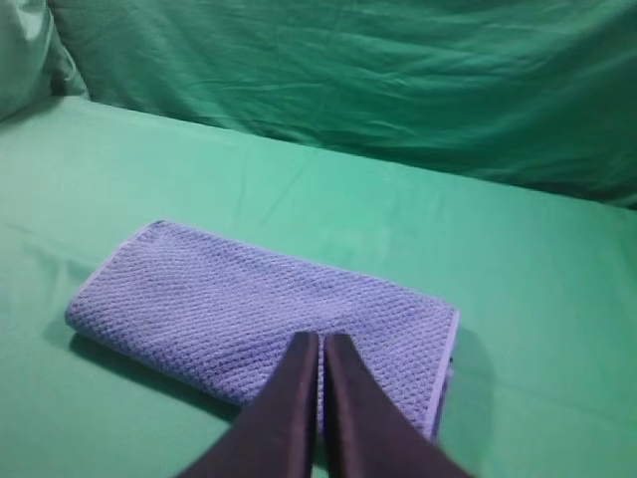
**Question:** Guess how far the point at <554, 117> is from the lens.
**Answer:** It's about 688 millimetres away.

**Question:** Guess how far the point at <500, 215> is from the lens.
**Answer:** It's about 685 millimetres away.

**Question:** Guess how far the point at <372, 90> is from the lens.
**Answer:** It's about 775 millimetres away.

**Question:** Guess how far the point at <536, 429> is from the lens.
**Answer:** It's about 450 millimetres away.

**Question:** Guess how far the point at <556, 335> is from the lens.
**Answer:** It's about 529 millimetres away.

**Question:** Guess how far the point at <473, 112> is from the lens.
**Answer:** It's about 730 millimetres away.

